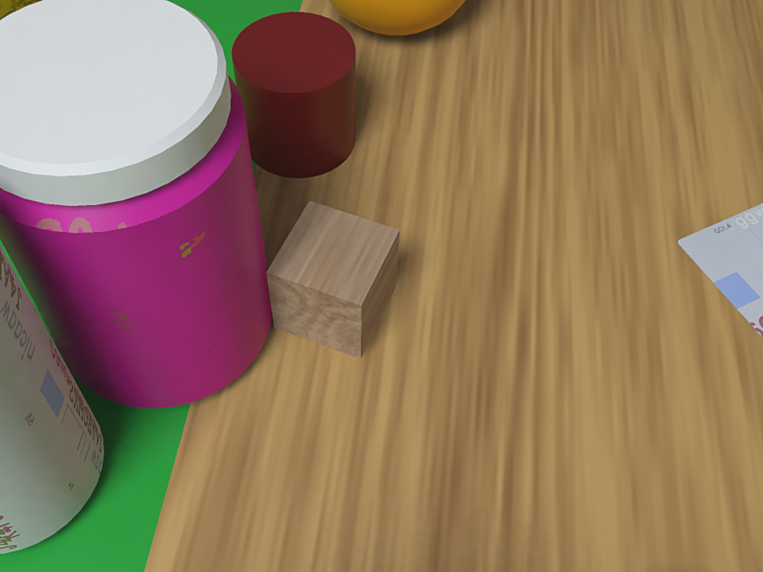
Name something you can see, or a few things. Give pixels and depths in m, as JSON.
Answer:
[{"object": "cylinder", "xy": [297, 92], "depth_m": 0.333}, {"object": "jar", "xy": [132, 197], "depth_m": 0.221}]

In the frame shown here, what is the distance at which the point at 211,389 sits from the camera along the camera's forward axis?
301 mm

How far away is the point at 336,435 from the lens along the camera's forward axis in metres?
0.30

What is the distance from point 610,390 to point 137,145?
192 millimetres

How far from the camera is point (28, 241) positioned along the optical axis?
9.01 inches

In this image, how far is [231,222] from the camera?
251 millimetres

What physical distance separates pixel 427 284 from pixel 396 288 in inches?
0.51

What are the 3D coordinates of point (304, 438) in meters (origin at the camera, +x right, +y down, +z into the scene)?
(-0.027, 0.054, 0.301)

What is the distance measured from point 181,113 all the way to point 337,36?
15.0 centimetres

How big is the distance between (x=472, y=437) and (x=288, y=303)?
81 millimetres

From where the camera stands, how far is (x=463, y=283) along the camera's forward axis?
34.2cm

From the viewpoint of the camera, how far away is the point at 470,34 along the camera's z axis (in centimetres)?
43.1

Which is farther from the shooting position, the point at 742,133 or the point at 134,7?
the point at 742,133

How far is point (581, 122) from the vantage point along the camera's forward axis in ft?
1.30

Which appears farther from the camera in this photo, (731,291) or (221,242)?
(731,291)

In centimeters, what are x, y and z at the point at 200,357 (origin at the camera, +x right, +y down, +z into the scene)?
(-6.0, 2.4, 28.3)

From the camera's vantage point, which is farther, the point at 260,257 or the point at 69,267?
the point at 260,257

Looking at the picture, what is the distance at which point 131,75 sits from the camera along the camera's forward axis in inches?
8.89
